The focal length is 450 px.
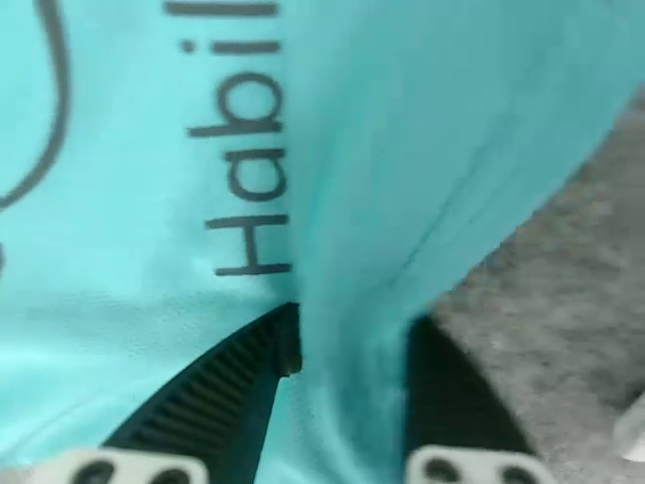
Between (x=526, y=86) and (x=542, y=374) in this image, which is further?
(x=542, y=374)

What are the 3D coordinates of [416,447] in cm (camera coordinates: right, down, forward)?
(1.5, 3.6, 8.0)

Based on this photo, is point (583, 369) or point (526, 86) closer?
point (526, 86)

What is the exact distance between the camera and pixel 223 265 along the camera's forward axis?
0.369 feet

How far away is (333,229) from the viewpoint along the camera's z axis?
10.3 cm

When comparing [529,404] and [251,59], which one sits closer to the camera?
[251,59]

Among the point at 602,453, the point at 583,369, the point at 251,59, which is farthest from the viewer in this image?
the point at 602,453

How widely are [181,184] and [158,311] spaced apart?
0.04 m

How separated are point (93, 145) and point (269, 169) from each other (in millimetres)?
37

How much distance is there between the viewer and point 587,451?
5.94 inches

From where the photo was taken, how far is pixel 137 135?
9.6 centimetres

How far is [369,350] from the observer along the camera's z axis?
12.0cm

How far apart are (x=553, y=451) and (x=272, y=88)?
0.14m

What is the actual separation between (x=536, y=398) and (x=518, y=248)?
0.186 ft

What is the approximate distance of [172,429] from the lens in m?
0.08

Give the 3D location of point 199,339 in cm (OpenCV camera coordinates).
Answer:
(-3.6, 2.6, 12.4)

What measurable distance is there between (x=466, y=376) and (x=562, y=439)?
0.244 ft

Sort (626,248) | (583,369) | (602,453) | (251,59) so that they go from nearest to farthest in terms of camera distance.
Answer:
1. (251,59)
2. (626,248)
3. (583,369)
4. (602,453)

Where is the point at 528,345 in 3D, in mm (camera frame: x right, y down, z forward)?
(55, 29, 127)

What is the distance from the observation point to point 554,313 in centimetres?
12.0

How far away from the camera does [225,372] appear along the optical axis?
99mm

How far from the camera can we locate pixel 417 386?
9.6 centimetres

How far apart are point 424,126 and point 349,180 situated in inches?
0.75
